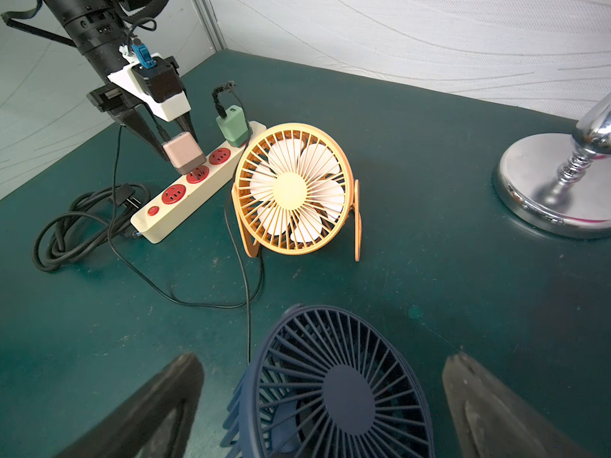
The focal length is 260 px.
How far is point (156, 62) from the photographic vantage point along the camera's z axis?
0.278 m

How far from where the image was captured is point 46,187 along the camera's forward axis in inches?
20.65

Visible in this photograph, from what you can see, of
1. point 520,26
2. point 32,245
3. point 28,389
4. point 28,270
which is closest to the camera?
point 28,389

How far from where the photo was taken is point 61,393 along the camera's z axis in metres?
0.294

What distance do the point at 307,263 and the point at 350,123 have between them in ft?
0.942

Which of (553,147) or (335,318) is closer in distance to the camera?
(335,318)

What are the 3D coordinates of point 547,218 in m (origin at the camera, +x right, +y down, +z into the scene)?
(0.280, -0.012, 0.286)

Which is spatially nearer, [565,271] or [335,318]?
[335,318]

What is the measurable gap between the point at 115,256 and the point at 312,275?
30.0 cm

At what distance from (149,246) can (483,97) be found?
0.602 m

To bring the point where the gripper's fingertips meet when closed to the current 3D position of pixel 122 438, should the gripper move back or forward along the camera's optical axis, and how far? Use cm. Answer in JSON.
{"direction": "back", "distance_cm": 2.6}

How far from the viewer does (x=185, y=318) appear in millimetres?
317

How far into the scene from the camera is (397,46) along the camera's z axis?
1.558 ft

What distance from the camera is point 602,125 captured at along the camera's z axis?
0.240m

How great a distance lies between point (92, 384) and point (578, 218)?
22.28 inches

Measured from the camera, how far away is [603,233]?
0.899ft

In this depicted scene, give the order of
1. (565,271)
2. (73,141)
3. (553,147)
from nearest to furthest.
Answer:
(565,271), (553,147), (73,141)

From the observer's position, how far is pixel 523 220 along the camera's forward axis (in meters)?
0.309

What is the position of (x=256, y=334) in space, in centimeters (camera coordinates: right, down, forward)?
(-5.4, 11.0, 29.2)

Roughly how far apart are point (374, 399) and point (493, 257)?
223mm

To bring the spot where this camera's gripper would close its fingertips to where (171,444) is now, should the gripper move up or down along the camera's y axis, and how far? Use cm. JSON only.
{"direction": "down", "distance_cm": 1.7}

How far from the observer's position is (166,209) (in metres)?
0.390

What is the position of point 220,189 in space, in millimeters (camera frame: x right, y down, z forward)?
(-143, -63, 438)

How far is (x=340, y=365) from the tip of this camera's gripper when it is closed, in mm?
90

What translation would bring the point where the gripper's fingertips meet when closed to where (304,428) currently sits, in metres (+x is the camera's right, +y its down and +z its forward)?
(-0.005, 0.058, 0.054)

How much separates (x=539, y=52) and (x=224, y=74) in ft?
2.199

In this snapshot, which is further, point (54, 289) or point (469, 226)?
point (54, 289)
